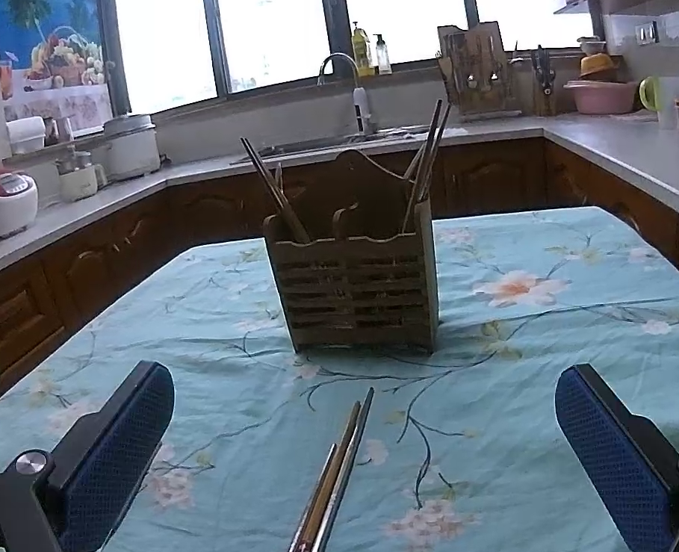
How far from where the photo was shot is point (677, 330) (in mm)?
338

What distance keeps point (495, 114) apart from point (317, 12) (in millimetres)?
1024

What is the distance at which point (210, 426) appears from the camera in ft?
1.186

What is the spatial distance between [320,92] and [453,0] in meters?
0.797

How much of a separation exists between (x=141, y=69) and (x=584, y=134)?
2270 mm

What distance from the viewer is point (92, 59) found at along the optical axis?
2.049m

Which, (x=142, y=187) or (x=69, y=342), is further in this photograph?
(x=142, y=187)

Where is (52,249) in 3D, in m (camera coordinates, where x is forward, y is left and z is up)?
(1.139, 0.825, 0.055)

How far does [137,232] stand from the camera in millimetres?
1530

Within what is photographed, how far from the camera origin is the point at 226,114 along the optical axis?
213.7cm

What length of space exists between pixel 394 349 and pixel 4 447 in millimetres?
403

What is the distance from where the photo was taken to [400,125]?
1.978m

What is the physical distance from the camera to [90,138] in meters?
1.828

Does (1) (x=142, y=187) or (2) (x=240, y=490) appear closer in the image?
(2) (x=240, y=490)

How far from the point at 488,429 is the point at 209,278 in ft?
1.618

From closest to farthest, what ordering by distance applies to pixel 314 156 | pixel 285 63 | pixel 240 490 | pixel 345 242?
pixel 240 490, pixel 345 242, pixel 314 156, pixel 285 63

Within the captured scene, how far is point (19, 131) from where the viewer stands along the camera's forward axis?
4.875 feet

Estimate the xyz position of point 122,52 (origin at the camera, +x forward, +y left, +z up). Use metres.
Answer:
(2.213, 1.271, 1.247)

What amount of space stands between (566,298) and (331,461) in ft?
0.980

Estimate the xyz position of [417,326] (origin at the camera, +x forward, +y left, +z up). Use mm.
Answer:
(413, -70, -46)

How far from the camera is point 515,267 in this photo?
1.770 feet

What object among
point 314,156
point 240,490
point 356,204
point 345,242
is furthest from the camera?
point 314,156

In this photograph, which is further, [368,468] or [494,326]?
[494,326]
